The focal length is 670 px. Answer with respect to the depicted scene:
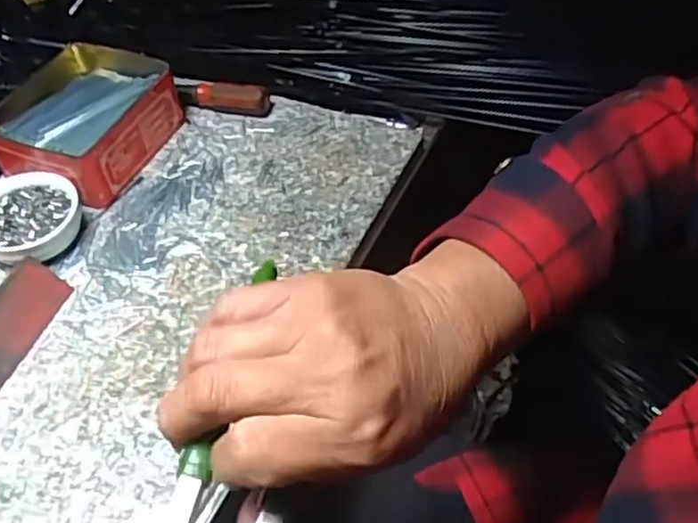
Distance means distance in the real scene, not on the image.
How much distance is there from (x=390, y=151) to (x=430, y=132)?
0.069m

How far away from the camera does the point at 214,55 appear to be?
54.9 centimetres

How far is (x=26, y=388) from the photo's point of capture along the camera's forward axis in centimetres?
38.4

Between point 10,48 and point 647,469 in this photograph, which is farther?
point 10,48

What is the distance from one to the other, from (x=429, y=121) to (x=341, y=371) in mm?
379

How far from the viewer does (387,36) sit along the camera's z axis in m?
0.550

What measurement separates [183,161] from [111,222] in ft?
0.257

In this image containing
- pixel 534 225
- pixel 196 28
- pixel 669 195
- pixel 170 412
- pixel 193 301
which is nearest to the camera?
pixel 170 412

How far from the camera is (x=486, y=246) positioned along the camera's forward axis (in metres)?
0.290

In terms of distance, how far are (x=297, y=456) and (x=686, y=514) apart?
14.6cm

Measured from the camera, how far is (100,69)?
549 millimetres

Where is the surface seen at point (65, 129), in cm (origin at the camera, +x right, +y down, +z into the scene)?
(-21.0, -9.7, 49.0)

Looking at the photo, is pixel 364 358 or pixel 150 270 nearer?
pixel 364 358

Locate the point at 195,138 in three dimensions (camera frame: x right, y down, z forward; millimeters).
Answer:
(-123, -98, 532)

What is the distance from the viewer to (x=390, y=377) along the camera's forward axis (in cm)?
22.7

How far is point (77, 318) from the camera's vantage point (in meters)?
0.416

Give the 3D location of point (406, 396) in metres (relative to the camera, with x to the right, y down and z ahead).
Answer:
(0.019, 0.046, 0.230)

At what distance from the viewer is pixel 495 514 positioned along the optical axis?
46.9 cm

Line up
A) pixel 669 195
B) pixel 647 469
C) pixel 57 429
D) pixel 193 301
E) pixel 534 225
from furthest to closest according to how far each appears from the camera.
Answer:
1. pixel 193 301
2. pixel 57 429
3. pixel 669 195
4. pixel 534 225
5. pixel 647 469

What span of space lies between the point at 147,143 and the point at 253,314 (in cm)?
31.6

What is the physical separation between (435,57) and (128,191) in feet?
0.850

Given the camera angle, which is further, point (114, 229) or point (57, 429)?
point (114, 229)

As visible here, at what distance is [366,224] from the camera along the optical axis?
0.464 metres
